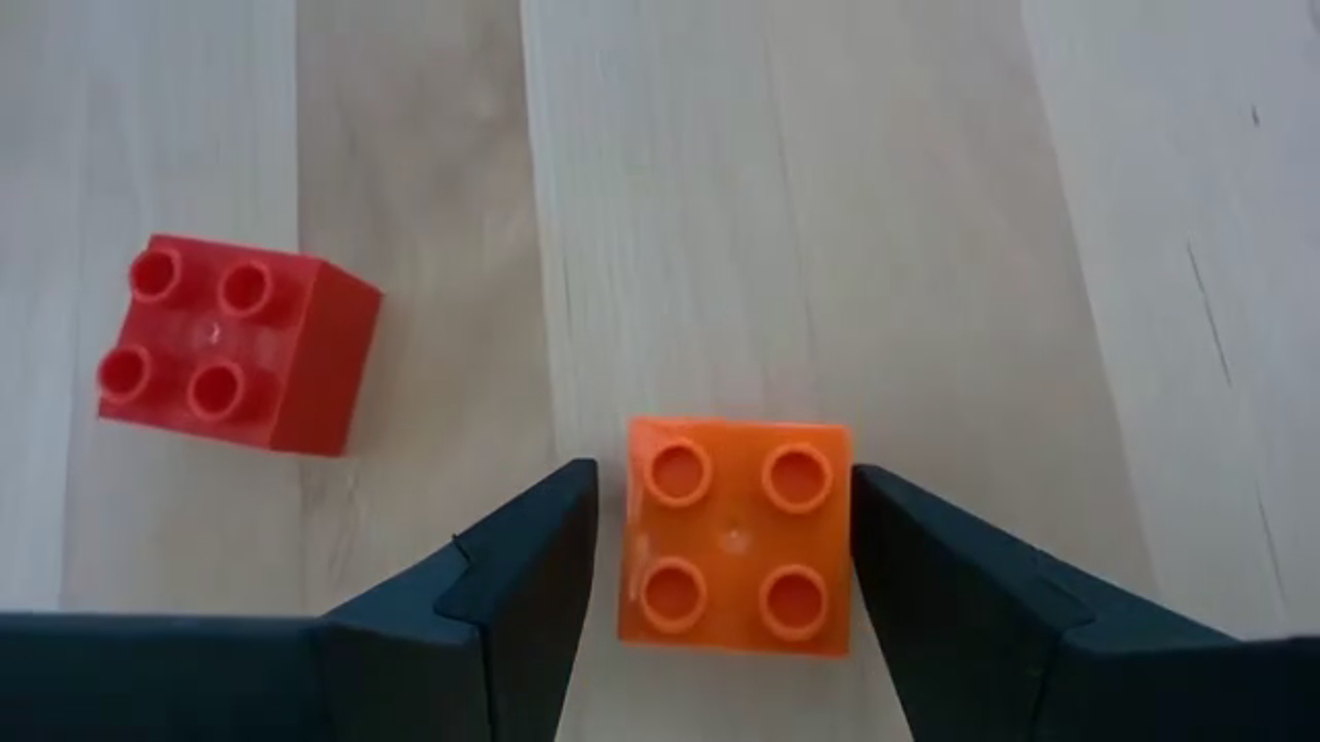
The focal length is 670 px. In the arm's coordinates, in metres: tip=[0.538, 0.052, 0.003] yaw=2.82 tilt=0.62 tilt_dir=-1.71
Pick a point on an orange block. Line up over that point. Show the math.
Orange block: pixel (735, 538)
Going straight down, the gripper lands at: (728, 493)
Error right in the picture ≈ 0.002 m
Error up in the picture ≈ -0.008 m
Picture right, in the arm's axes = (cos(yaw), sin(yaw)) = (cos(2.82), sin(2.82)) = (-0.949, 0.316)
Picture up, in the arm's axes = (-sin(yaw), cos(yaw)) = (-0.316, -0.949)
Move = error right × picture right + error up × picture up = 0.002 × (-0.949, 0.316) + (-0.008) × (-0.316, -0.949) = (0.001, 0.008) m
Goal = tip + move = (0.538, 0.052) + (0.001, 0.008) = (0.539, 0.060) m
Length of the move = √(0.001² + 0.008²) = 0.008 m
Already lined up (within 0.02 m)? 0.008 < 0.02, so yes
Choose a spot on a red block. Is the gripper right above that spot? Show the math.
Red block: pixel (232, 367)
Going straight down, the gripper lands at: (728, 493)
Error right in the picture ≈ -0.073 m
Error up in the picture ≈ 0.017 m
Picture right, in the arm's axes = (cos(yaw), sin(yaw)) = (cos(2.82), sin(2.82)) = (-0.949, 0.316)
Picture up, in the arm's axes = (-sin(yaw), cos(yaw)) = (-0.316, -0.949)
Move = error right × picture right + error up × picture up = -0.073 × (-0.949, 0.316) + 0.017 × (-0.316, -0.949) = (0.064, -0.039) m
Goal = tip + move = (0.538, 0.052) + (0.064, -0.039) = (0.602, 0.013) m
Length of the move = √(0.064² + (-0.039)²) = 0.075 m
Lined up (within 0.02 m)? 0.075 ≥ 0.02, so no
